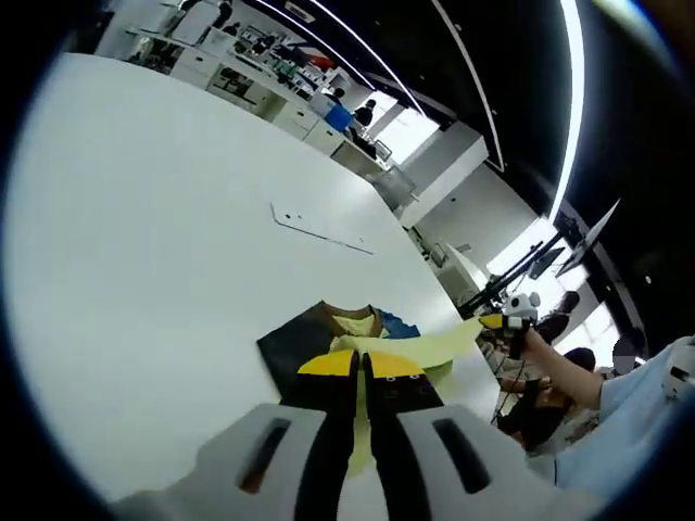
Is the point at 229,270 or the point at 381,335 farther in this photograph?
the point at 381,335

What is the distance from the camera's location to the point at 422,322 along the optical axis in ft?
1.716

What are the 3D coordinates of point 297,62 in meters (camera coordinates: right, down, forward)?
(-1.457, -4.529, 3.833)

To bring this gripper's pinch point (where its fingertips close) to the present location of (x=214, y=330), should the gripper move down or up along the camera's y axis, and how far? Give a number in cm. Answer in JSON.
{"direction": "down", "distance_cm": 2.2}

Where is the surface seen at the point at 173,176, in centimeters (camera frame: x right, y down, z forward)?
(-27.4, -11.5, 24.0)

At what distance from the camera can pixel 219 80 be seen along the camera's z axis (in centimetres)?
268.1

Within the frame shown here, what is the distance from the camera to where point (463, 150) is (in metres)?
3.809

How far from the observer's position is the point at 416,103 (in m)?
4.993

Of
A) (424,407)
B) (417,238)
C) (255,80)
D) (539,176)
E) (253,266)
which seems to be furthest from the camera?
(417,238)

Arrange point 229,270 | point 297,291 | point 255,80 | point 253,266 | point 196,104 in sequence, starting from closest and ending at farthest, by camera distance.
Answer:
1. point 229,270
2. point 253,266
3. point 297,291
4. point 196,104
5. point 255,80

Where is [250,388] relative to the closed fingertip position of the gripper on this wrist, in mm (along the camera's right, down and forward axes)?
(-96, 72, 41)

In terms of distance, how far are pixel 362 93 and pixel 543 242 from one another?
6.574 meters

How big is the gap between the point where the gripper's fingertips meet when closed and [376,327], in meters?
0.251

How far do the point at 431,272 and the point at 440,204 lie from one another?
4.757m

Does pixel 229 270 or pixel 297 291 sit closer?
pixel 229 270

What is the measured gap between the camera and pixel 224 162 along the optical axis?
362 millimetres

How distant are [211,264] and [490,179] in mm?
5715

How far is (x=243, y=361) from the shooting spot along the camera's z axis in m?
0.180

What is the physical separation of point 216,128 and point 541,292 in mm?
5076

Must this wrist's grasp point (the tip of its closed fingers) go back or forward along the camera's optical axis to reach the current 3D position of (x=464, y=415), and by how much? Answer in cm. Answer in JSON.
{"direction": "back", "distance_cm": 7.2}

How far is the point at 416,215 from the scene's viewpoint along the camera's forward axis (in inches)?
184.87

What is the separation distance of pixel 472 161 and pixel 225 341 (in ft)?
16.504

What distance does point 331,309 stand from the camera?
317mm

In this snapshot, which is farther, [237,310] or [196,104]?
[196,104]

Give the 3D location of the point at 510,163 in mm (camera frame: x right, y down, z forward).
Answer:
(3176, -1899, 3732)

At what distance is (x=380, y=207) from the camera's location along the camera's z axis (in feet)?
3.310

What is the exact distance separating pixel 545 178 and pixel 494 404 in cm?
414.4
